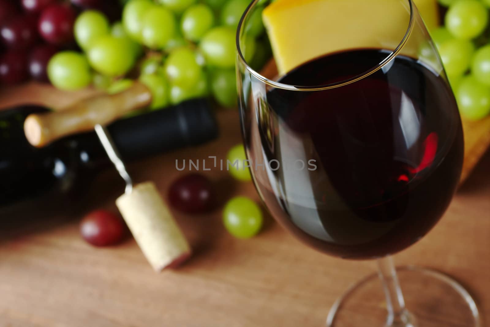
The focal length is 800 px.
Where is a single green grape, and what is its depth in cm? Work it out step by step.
Pixel: (111, 56)
Endpoints: (88, 50), (133, 61)
Span in pixels = sqrt((133 - 88)**2 + (61 - 50)**2) = 46 px
Physical span ~ 2.7 cm
Distance from the camera = focal length * physical span / span in pixels = 800 * 2.7 / 46 = 47.0 cm
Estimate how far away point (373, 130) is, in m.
0.288
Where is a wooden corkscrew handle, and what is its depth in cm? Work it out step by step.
Pixel: (84, 115)
Endpoints: (26, 135), (150, 93)
Span in pixels = sqrt((150 - 26)**2 + (135 - 93)**2) = 131 px
Physical span ~ 6.7 cm
Distance from the camera = focal length * physical span / span in pixels = 800 * 6.7 / 131 = 40.9 cm
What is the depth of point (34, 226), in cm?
41.8
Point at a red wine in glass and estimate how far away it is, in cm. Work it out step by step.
Pixel: (359, 153)
Endpoints: (268, 208), (452, 96)
Span in pixels = sqrt((452 - 268)**2 + (208 - 96)**2) = 215 px
Physical span ~ 7.8 cm
Distance from the camera = focal length * physical span / span in pixels = 800 * 7.8 / 215 = 29.0 cm
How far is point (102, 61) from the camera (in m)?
0.459
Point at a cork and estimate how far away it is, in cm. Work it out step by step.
Pixel: (154, 227)
Endpoints: (132, 191), (176, 265)
Span in pixels = sqrt((176 - 132)**2 + (265 - 191)**2) = 86 px
Physical span ~ 4.2 cm
Distance from the camera = focal length * physical span / span in pixels = 800 * 4.2 / 86 = 39.1 cm
